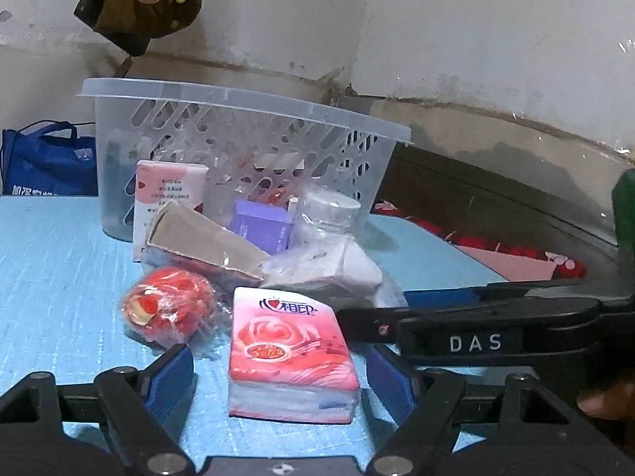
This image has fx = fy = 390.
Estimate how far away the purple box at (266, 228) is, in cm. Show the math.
Real size ≈ 4.0 cm
Opposite edges: (231, 221), (289, 234)
Apparent size = √((289 − 231)² + (234 − 221)²) = 59 px
Depth = focal length × real size ÷ apparent size = 390 × 4.0 ÷ 59 = 26.4 cm
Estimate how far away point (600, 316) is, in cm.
10.6
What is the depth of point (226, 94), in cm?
25.3
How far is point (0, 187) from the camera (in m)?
0.749
